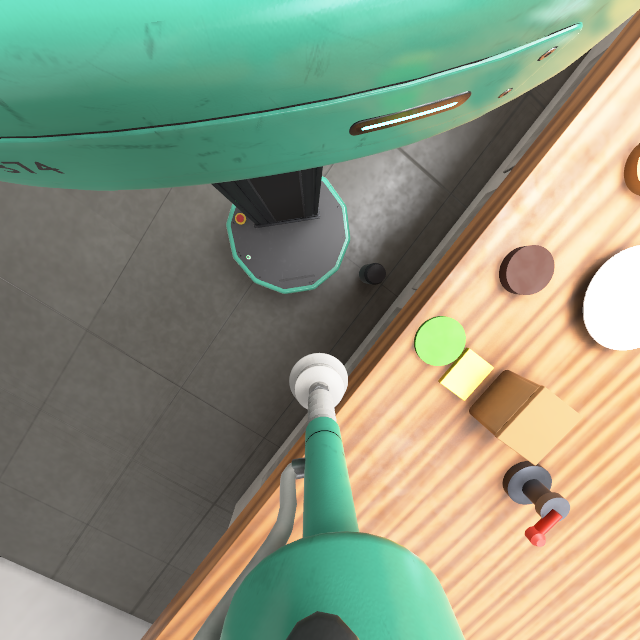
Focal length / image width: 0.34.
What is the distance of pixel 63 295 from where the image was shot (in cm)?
133.4

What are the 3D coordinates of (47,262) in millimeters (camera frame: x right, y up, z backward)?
(-1464, 309, -1300)

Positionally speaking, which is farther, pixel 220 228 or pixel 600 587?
pixel 220 228

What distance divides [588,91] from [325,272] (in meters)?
0.84

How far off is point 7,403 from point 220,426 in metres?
1.25

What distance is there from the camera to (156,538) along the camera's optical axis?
5.422ft

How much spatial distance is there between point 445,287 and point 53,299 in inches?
75.72

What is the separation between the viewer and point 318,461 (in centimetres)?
9.5

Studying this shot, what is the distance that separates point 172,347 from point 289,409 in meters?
0.79

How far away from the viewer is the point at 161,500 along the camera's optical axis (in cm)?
159.9

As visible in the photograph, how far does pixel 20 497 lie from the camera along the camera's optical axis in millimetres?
1557

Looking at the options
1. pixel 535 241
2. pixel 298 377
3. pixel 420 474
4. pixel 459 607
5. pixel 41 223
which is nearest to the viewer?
pixel 298 377

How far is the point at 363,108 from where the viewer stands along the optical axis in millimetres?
75

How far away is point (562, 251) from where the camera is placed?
1.500 feet

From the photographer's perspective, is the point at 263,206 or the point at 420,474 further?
the point at 263,206

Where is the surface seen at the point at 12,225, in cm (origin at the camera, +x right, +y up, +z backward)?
(-160.2, 49.2, -126.0)

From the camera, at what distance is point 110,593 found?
1.73m

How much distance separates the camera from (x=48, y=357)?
54.93 inches

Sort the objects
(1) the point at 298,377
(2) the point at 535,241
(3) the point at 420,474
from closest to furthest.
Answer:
(1) the point at 298,377, (2) the point at 535,241, (3) the point at 420,474

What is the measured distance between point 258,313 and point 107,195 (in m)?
0.97

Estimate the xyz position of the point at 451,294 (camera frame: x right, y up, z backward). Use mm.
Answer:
(253, 49, -465)

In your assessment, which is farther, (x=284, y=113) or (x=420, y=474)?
(x=420, y=474)

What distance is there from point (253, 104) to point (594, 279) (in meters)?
0.65
